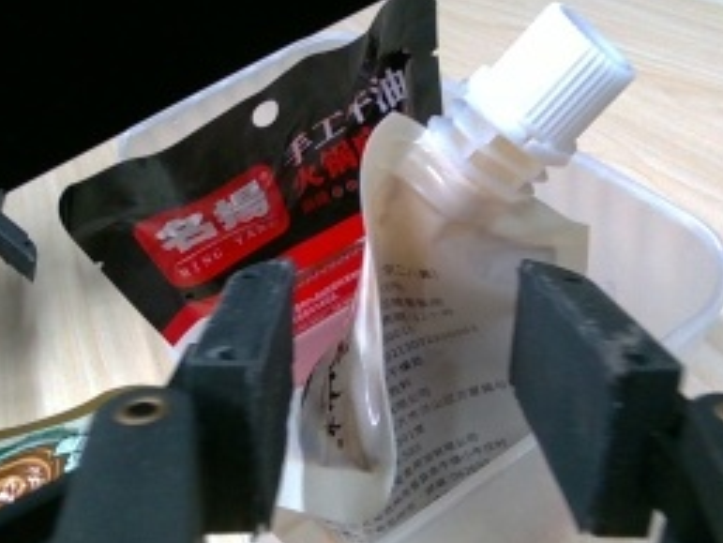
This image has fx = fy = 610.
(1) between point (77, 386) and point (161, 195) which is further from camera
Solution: Point (77, 386).
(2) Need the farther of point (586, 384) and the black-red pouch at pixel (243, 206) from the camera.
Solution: The black-red pouch at pixel (243, 206).
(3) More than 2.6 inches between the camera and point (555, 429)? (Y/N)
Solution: Y.
